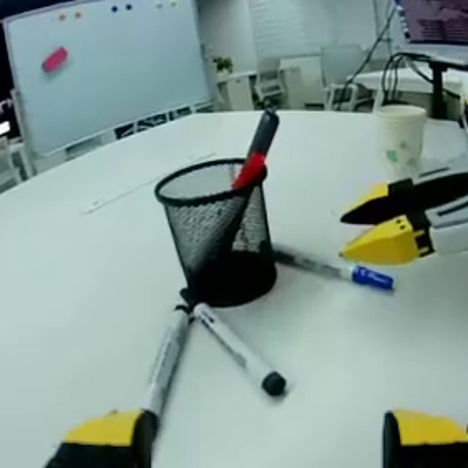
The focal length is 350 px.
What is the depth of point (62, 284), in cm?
34.5
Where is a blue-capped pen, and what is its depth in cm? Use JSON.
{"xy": [359, 274], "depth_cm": 27.5}
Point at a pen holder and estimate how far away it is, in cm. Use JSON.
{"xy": [218, 223], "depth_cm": 24.2}
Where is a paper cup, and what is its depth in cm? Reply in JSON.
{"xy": [399, 123], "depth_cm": 40.8}
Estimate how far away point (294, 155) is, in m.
0.614
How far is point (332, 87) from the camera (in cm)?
246.7
